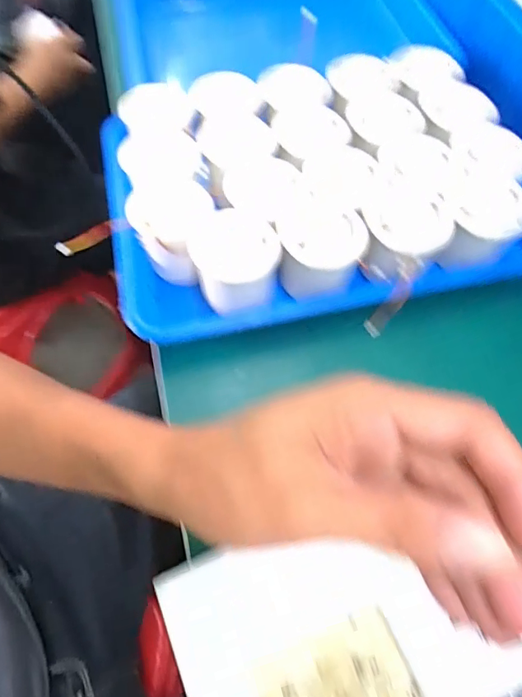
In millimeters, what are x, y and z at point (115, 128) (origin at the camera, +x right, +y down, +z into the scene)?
(-118, -179, 394)

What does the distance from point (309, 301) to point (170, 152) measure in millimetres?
164

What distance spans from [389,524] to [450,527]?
0.02 metres

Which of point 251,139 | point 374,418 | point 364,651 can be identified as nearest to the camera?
point 374,418

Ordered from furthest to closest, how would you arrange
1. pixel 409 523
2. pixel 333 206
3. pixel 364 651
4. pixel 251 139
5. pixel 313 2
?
pixel 313 2 → pixel 251 139 → pixel 333 206 → pixel 364 651 → pixel 409 523

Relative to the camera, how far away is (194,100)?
412mm

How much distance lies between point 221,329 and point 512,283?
21.1 centimetres

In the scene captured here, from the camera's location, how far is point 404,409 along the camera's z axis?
181 mm

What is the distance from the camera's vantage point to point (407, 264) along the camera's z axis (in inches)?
13.51

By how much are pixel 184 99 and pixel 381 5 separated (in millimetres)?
458

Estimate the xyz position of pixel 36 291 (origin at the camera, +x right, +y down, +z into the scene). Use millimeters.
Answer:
(-336, -86, 725)

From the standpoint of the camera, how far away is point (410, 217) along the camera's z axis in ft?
1.09

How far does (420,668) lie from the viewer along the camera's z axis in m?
0.23

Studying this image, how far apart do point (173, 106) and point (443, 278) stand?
26.4cm

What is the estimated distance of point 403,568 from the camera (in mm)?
246

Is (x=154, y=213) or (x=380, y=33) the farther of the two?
(x=380, y=33)

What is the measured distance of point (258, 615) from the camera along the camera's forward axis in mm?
240

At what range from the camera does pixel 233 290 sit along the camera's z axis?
0.33 metres

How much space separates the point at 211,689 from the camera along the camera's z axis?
226mm

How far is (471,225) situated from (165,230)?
0.21 m

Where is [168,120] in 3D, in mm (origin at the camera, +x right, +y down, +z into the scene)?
(-76, -188, 399)

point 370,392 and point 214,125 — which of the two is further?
point 214,125

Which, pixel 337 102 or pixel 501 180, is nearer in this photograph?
pixel 501 180
